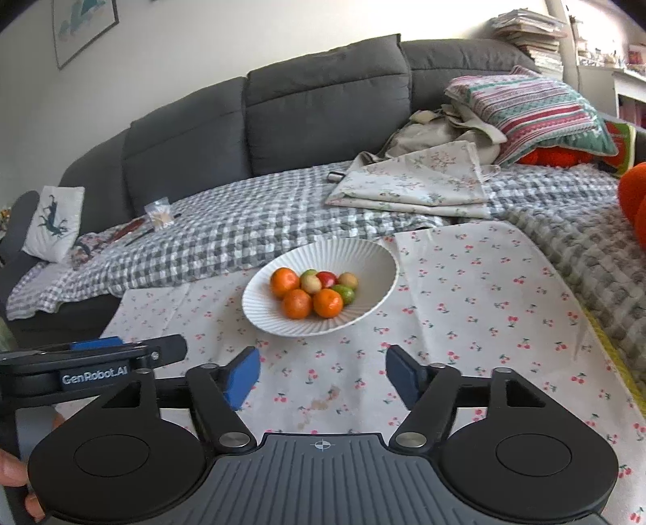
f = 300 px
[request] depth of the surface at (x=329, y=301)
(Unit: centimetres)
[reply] 35.9 cm
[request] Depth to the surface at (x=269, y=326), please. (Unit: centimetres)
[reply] 35.1 cm
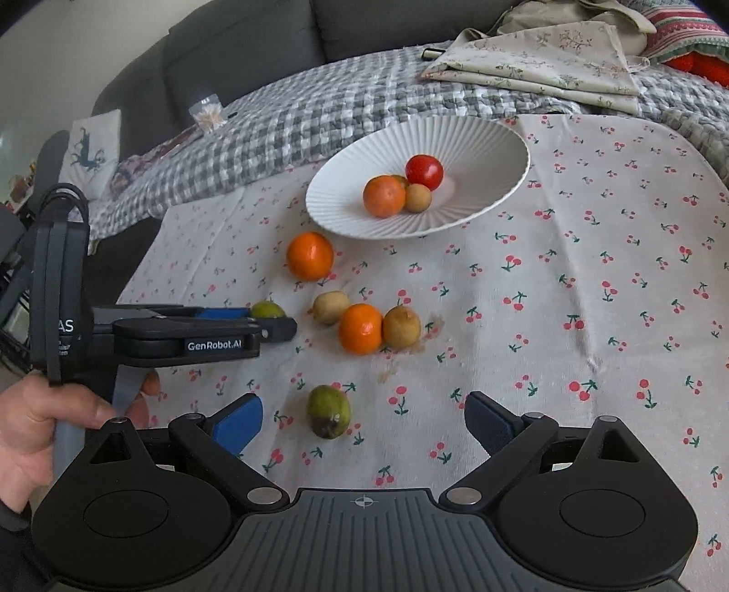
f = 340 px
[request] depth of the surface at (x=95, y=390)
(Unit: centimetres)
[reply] 15.4 cm
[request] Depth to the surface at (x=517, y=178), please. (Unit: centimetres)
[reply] 23.0 cm
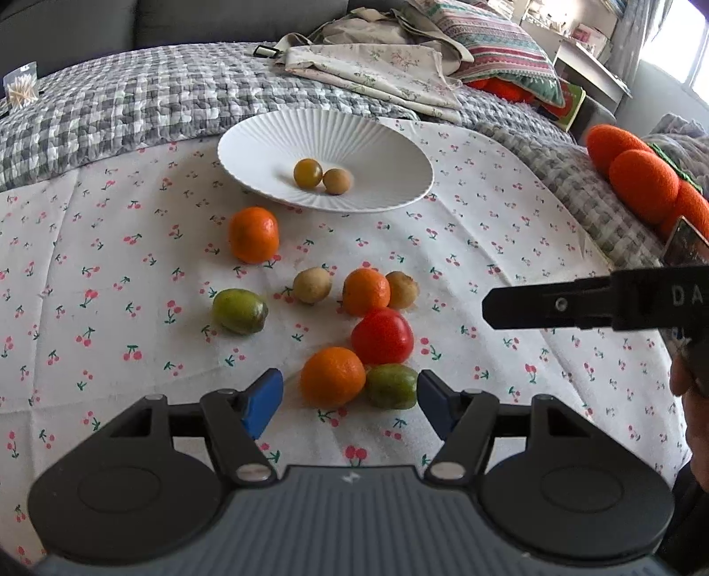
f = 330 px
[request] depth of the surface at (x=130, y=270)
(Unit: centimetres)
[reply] 21.8 cm
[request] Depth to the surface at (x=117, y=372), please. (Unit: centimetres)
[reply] 16.9 cm
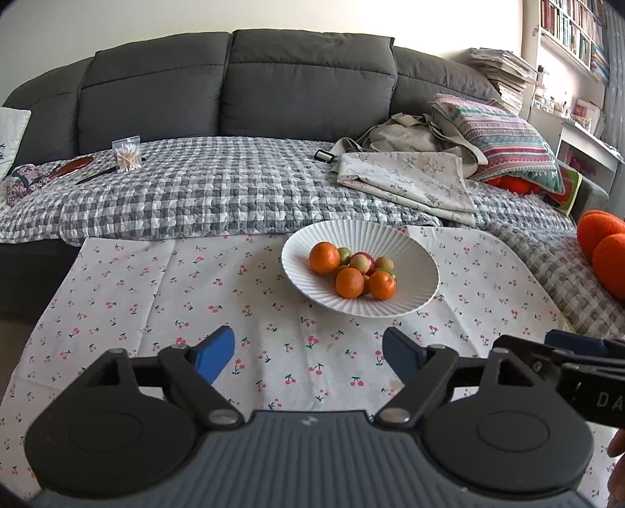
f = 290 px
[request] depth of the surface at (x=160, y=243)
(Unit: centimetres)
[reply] 44.3 cm
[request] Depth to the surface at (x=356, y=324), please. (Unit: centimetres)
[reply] 34.6 cm
